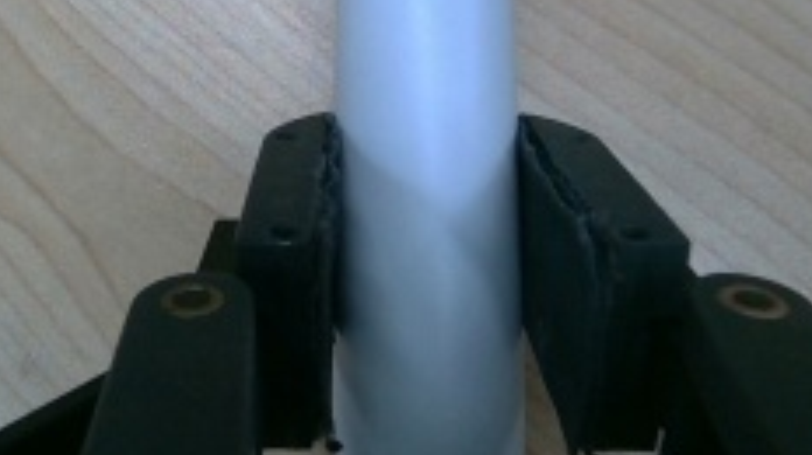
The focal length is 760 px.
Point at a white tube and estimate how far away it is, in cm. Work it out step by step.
Pixel: (428, 57)
Opposite edges: (341, 129), (512, 129)
Size in pixels = 512 - 341 = 171 px
True size: about 2.1 cm
Depth = focal length * true size / size in pixels = 760 * 2.1 / 171 = 9.3 cm
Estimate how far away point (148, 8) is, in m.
0.123
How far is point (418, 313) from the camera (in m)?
0.085
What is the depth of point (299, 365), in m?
0.076
